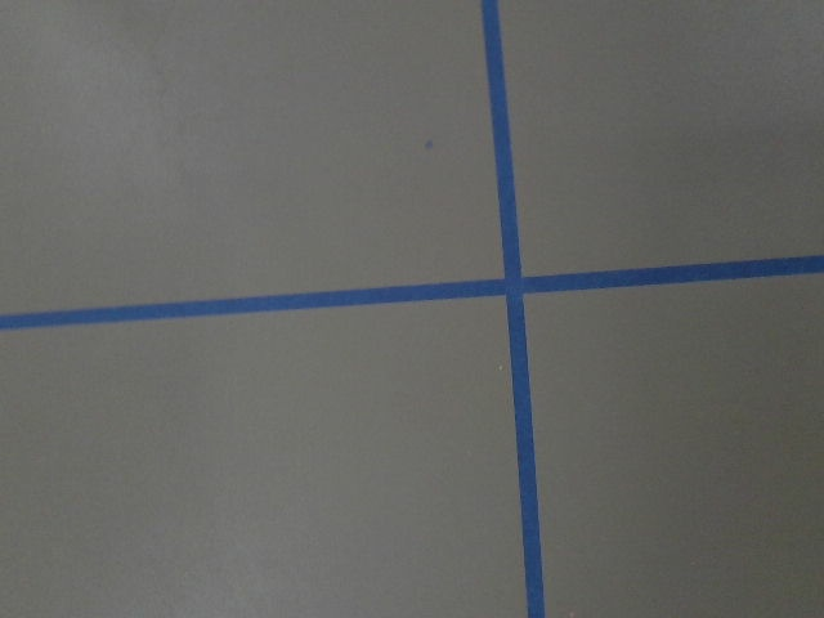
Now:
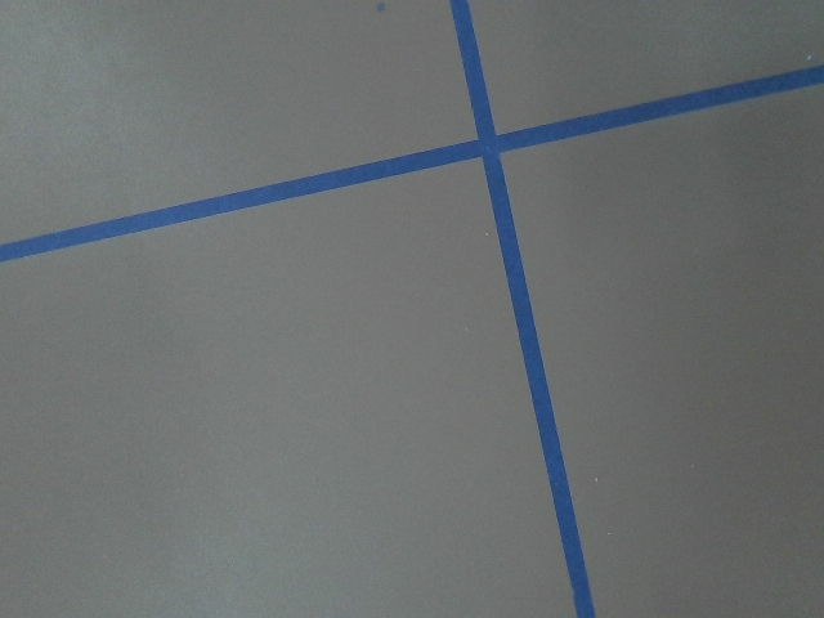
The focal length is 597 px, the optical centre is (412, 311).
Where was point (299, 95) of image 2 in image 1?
[346, 216]
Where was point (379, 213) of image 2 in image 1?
[404, 333]
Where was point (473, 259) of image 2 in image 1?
[485, 388]
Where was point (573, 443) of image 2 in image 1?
[557, 575]
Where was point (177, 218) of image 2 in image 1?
[222, 311]
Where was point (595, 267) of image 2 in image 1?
[599, 413]
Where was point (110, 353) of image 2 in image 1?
[147, 423]
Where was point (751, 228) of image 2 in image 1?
[755, 399]
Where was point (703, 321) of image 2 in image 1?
[697, 480]
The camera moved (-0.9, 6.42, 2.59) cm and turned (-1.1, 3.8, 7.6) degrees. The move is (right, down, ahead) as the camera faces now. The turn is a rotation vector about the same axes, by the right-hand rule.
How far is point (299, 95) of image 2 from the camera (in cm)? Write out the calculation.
In image 1: (346, 216)
Lens distortion: small
Without the rotation = (346, 216) rotated by (1.1, -3.8, -7.6) degrees = (292, 216)
Disparity in y = 216 − 95 = 121 px
Pixels from centre = 216 − 311 = -95 px
Depth = (focal length × move down − pixels from centre × move ahead) ÷ disparity = (597 × 6.42 − (-95) × 2.59) ÷ 121 = (3832.74 − (-246.05)) ÷ 121 = 4078.79 ÷ 121 = 33.7 cm
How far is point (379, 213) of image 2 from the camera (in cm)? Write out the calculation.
In image 1: (404, 333)
Lens distortion: small
Without the rotation = (404, 333) rotated by (1.1, -3.8, -7.6) degrees = (367, 325)
Disparity in y = 325 − 213 = 112 px
Pixels from centre = 325 − 311 = 14 px
Depth = (focal length × move down − pixels from centre × move ahead) ÷ disparity = (597 × 6.42 − 14 × 2.59) ÷ 112 = (3832.74 − 36.26) ÷ 112 = 3796.48 ÷ 112 = 33.9 cm
